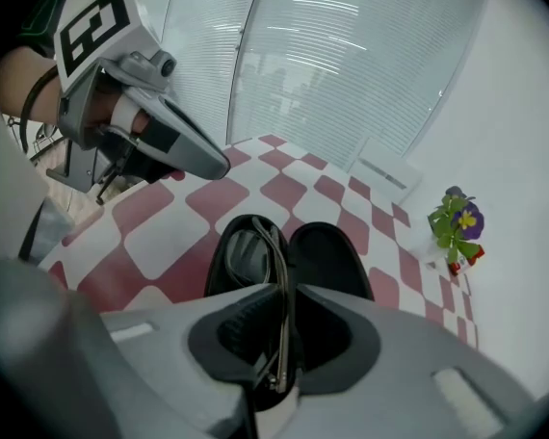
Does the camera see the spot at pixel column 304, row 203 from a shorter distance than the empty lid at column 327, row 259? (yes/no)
no

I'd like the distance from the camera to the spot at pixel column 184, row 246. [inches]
around 5.8 in

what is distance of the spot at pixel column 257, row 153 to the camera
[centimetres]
around 31.1 cm

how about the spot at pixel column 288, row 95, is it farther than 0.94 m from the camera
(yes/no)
no

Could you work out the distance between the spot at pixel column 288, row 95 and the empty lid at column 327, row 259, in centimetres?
around 85.6 cm

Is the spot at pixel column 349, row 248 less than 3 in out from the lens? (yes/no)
no

